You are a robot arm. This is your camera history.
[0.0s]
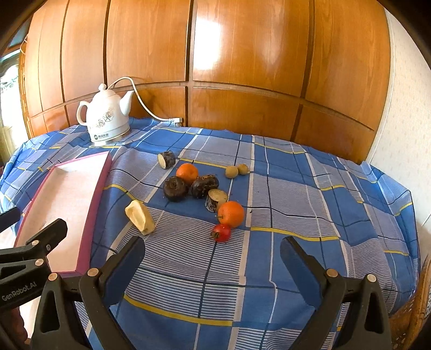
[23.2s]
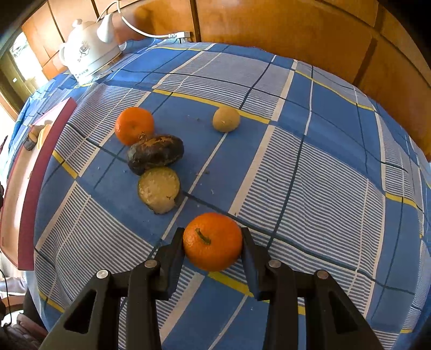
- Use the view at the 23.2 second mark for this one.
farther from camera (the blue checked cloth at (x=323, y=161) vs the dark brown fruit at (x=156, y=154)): the blue checked cloth
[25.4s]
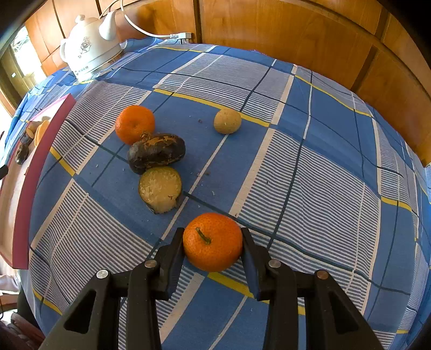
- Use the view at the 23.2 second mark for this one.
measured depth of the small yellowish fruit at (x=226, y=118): 0.149 m
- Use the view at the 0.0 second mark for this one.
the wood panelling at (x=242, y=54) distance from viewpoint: 0.384 m
